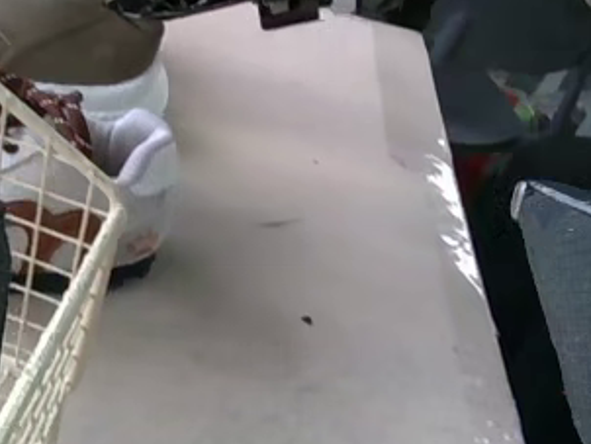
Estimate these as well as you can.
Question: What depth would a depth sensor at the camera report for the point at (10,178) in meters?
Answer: 0.274 meters

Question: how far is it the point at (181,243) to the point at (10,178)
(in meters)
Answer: 0.104 meters

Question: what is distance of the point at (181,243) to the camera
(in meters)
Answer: 0.361 meters

